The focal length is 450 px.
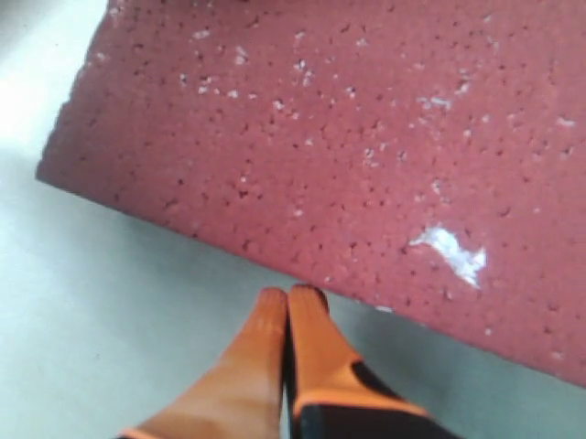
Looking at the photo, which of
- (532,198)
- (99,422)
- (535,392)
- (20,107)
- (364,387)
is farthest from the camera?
(20,107)

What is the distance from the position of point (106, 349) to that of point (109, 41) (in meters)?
0.112

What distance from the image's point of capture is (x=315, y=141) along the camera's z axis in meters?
0.124

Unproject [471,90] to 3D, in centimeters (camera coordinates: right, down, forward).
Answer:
(4.7, -2.9, 12.0)

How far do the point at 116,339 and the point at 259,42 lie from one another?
12.1cm

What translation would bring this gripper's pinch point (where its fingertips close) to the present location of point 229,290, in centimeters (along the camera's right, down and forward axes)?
(-2.3, 0.2, 4.8)

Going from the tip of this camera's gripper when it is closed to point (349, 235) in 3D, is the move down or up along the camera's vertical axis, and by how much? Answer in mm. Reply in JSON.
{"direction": "up", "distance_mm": 23}

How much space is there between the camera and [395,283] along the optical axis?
0.116 metres

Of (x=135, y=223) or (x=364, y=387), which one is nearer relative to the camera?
(x=364, y=387)

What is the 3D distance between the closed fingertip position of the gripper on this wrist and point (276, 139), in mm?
49

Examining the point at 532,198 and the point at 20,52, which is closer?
the point at 532,198

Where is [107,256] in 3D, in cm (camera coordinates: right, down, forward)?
(-7.2, 2.2, 17.8)

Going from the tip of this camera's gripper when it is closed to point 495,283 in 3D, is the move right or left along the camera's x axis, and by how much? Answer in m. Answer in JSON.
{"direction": "right", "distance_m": 0.051}

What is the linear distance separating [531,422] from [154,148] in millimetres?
145

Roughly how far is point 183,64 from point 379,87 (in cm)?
5.6

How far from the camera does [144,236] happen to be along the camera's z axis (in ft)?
0.581

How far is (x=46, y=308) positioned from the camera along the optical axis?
0.179 meters

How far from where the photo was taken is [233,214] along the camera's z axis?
0.405 feet

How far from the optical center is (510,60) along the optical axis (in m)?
0.119

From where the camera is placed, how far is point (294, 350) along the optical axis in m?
0.088

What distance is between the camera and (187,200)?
12.6 cm

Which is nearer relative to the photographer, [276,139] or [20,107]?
[276,139]

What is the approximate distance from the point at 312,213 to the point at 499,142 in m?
0.051

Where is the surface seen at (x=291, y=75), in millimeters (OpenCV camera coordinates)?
(0, -35, 127)

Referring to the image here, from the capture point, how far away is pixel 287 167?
0.406 feet

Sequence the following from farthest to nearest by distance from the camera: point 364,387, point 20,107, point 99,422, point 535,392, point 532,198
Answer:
point 20,107 > point 99,422 > point 535,392 > point 532,198 > point 364,387
